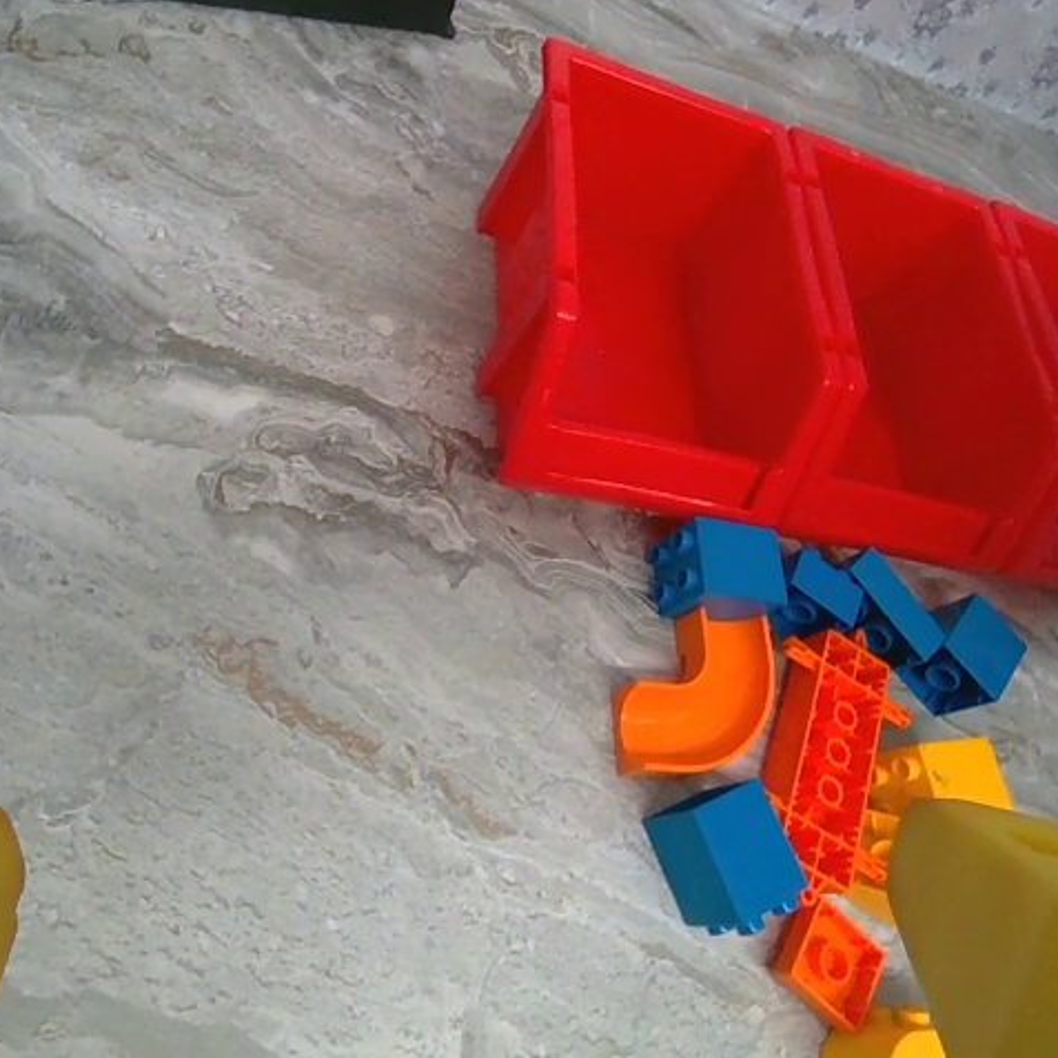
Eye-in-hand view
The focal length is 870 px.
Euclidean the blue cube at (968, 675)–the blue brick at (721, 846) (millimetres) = 151
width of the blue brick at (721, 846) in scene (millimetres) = 42
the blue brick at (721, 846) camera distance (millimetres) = 285
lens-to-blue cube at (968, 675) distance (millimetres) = 356
